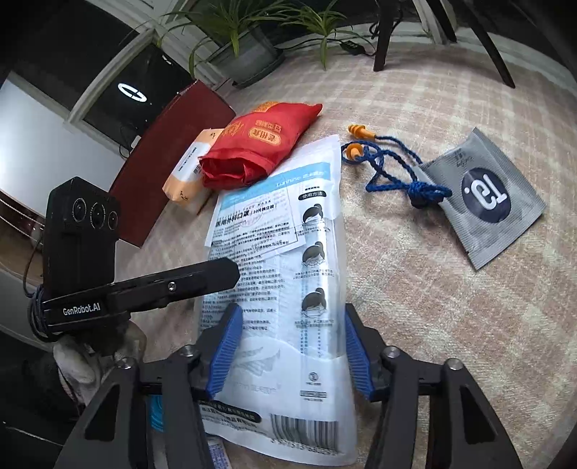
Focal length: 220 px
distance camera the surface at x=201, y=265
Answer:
approximately 11.9 cm
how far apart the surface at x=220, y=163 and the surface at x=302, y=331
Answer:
approximately 16.3 cm
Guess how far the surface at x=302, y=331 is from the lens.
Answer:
approximately 11.3 cm
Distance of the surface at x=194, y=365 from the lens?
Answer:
approximately 7.2 cm
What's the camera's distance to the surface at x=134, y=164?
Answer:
approximately 27.5 cm
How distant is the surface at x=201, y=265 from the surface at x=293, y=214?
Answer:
approximately 6.8 cm
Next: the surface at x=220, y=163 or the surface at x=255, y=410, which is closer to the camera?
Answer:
the surface at x=255, y=410
